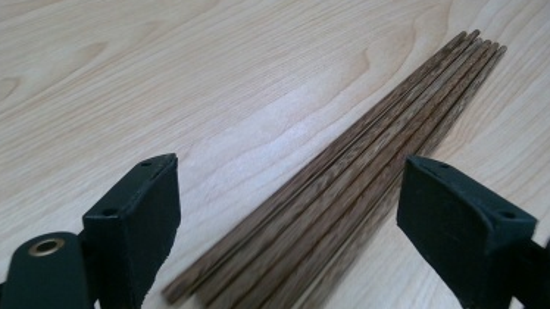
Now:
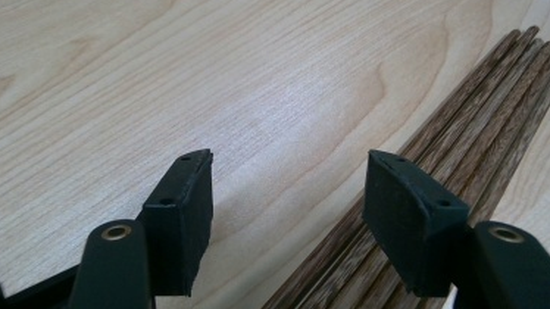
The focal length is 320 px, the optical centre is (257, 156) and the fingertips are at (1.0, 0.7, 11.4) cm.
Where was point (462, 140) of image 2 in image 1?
[422, 96]
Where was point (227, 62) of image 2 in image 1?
[256, 42]
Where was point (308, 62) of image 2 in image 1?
[314, 44]
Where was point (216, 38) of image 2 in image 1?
[248, 27]
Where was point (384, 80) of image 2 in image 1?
[368, 58]
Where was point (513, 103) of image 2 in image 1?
[459, 76]
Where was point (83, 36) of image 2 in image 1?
[154, 19]
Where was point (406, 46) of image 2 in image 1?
[385, 38]
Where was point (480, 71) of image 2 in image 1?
[436, 55]
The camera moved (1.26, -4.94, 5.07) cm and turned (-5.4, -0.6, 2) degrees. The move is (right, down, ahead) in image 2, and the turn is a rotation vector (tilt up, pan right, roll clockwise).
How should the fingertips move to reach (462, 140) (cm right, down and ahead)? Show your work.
In image 1: (422, 96)
Lens distortion: small
Corrected for the turn = (422, 96) rotated by (5.4, 0.6, -2) degrees = (427, 58)
Parallax in y = 58 - 140 = -82 px
Pixels from centre = 58 - 156 = -98 px
Depth = (focal length · move down - pixels from centre · move ahead) / parallax = (320 · (-4.94) - (-98) · 5.07) / (-82) = (-1580.8 - (-496.86)) / (-82) = -1083.94 / (-82) = 13.2 cm
Right of the camera = (x - centre x) · depth / focal length = (462 - 257) · 13.2 / 320 = 8.5 cm
Down from the camera = (y - centre y) · depth / focal length = (140 - 156) · 13.2 / 320 = -0.7 cm
Offset = (right, down, depth) - fingertips = (8.5, -0.7, 13.2) - (1.0, 0.7, 11.4) = (7.5, -1.4, 1.8) cm
Is that point where the fingertips would close? no
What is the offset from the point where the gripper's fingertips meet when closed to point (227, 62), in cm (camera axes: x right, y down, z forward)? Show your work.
In image 1: (256, 42)
Lens distortion: small
Corrected for the turn = (256, 42) rotated by (5.4, 0.6, -2) degrees = (255, 7)
Parallax in y = 7 - 62 = -55 px
Pixels from centre = 7 - 156 = -149 px
Depth = (focal length · move down - pixels from centre · move ahead) / parallax = (320 · (-4.94) - (-149) · 5.07) / (-55) = (-1580.8 - (-755.43)) / (-55) = -825.37 / (-55) = 15.0 cm
Right of the camera = (x - centre x) · depth / focal length = (227 - 257) · 15.0 / 320 = -1.4 cm
Down from the camera = (y - centre y) · depth / focal length = (62 - 156) · 15.0 / 320 = -4.4 cm
Offset = (right, down, depth) - fingertips = (-1.4, -4.4, 15.0) - (1.0, 0.7, 11.4) = (-2.4, -5.1, 3.6) cm
Is that point where the fingertips would close? no
